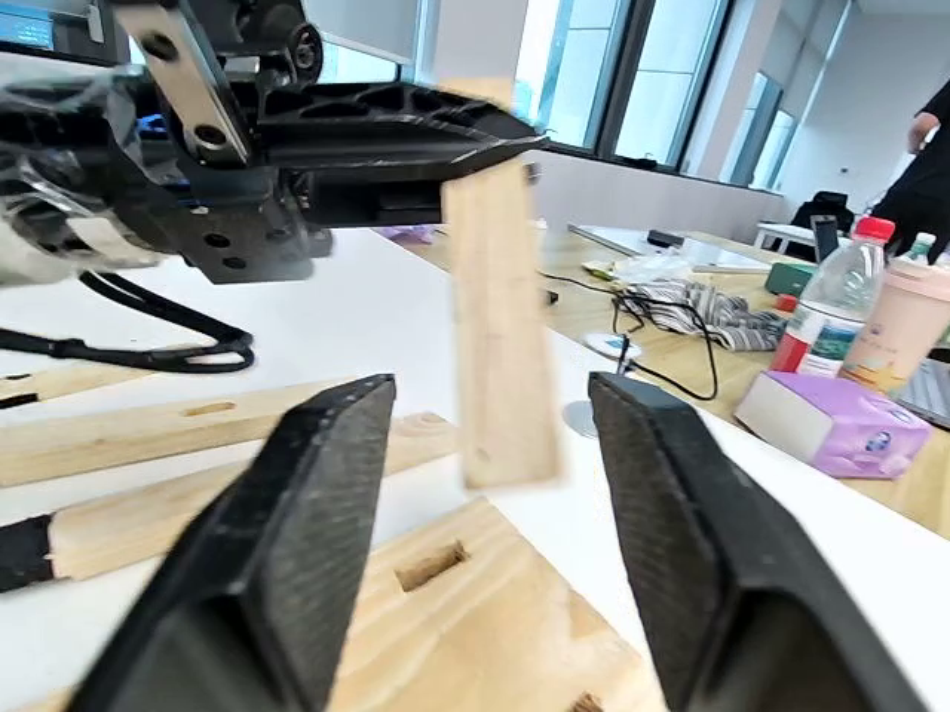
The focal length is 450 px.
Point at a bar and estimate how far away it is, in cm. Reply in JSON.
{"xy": [498, 341], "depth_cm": 12.8}
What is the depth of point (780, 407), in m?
0.444
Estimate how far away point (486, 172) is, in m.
0.134
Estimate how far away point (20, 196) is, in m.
0.146
